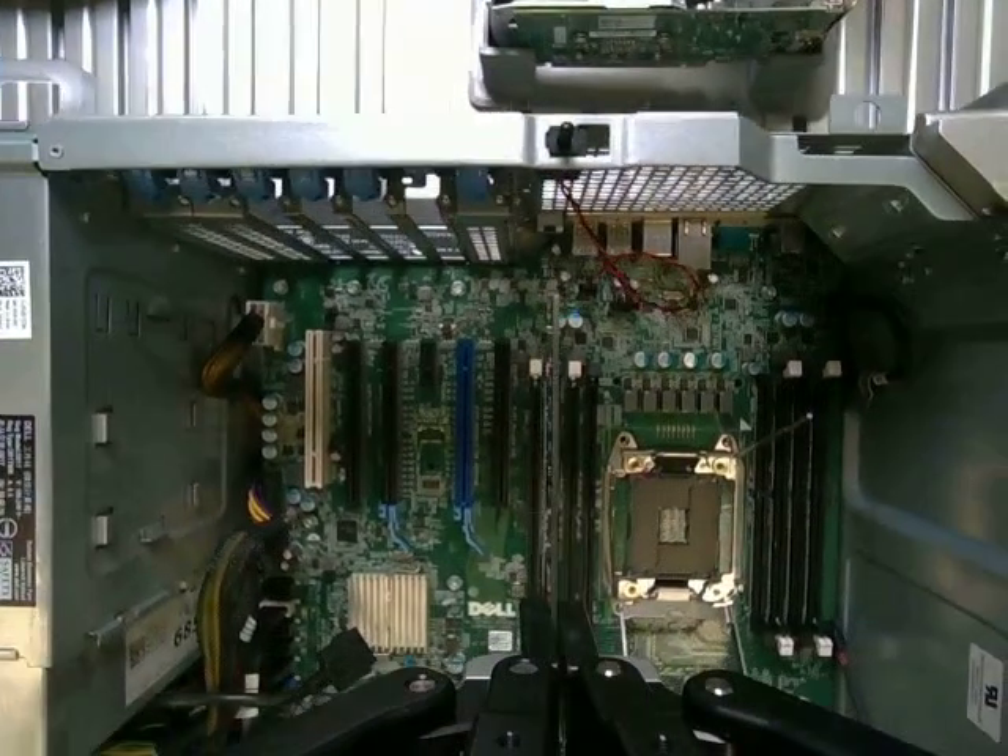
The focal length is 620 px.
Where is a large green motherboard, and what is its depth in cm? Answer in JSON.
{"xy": [489, 437], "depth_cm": 34.8}
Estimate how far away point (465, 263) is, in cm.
34.7
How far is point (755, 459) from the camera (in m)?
0.343
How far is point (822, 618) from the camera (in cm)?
34.1
